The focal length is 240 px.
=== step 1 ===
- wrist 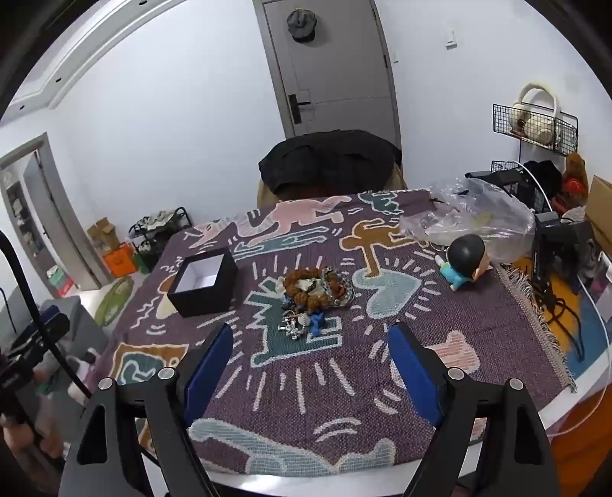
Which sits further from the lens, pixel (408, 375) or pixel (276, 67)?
pixel (276, 67)

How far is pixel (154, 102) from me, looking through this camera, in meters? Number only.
1.28

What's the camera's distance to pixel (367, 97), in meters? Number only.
1.41

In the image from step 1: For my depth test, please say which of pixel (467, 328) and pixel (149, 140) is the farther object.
pixel (149, 140)

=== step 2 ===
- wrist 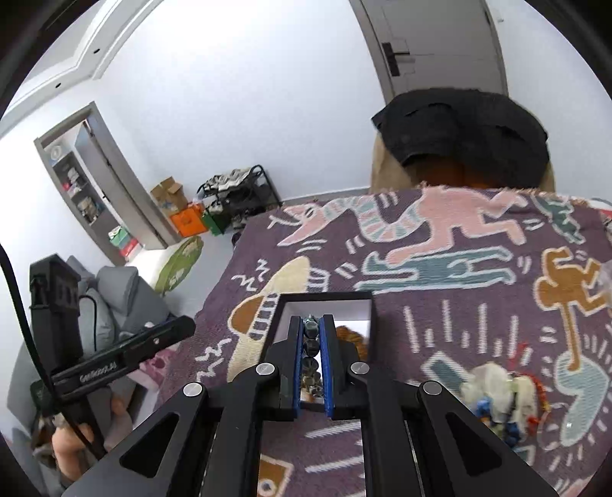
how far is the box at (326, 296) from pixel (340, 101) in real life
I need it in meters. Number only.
1.50

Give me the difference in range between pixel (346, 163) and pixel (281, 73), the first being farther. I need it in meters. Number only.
0.43

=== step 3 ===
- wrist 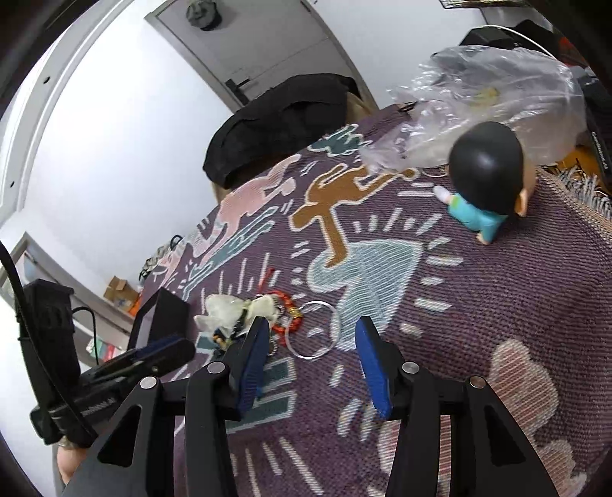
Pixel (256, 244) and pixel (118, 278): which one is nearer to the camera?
pixel (256, 244)

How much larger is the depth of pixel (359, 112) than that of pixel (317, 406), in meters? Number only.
0.36

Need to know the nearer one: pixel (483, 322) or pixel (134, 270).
pixel (483, 322)

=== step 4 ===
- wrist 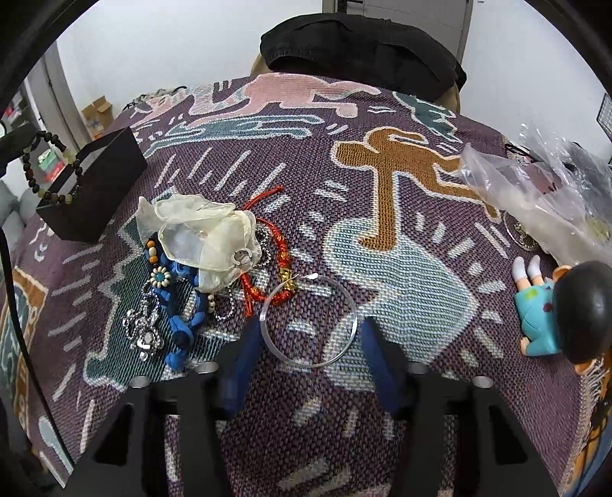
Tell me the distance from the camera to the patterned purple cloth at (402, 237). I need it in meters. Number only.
0.16

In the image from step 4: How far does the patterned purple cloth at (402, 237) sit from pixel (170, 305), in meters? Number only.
0.16

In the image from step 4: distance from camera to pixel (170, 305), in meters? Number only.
0.12

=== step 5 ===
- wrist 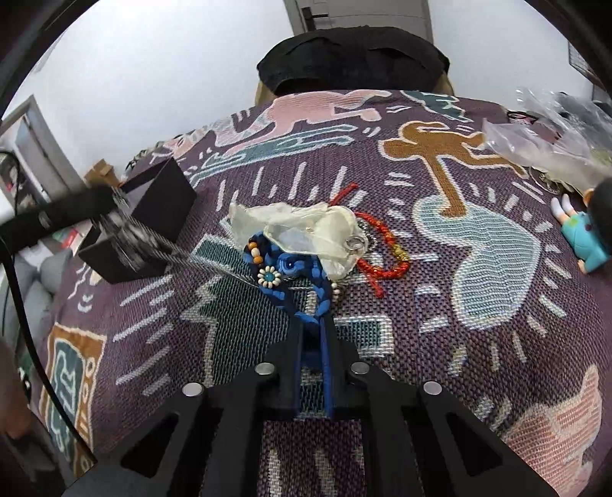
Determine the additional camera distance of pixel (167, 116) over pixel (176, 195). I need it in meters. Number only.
1.11

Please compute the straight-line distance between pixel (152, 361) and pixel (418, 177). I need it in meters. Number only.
0.27

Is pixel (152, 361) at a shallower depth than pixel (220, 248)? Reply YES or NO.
YES

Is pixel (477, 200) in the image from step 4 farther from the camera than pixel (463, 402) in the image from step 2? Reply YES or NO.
YES

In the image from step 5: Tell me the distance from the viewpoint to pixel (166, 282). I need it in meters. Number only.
0.18

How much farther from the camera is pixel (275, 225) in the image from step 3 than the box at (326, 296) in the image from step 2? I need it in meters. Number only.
0.09

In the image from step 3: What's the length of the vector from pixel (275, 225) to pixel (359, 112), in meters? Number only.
0.42

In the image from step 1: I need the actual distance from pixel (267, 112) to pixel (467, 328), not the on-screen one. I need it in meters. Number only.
1.80

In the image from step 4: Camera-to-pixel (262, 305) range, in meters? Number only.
0.13

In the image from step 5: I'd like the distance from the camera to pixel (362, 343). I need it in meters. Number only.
0.12

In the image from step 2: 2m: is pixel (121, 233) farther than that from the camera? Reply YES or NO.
YES

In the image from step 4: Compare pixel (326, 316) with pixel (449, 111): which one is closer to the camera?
pixel (326, 316)

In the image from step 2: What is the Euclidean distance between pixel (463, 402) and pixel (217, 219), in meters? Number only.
2.25

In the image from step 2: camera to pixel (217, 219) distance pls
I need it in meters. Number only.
2.08

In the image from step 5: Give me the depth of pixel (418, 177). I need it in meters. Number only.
0.19

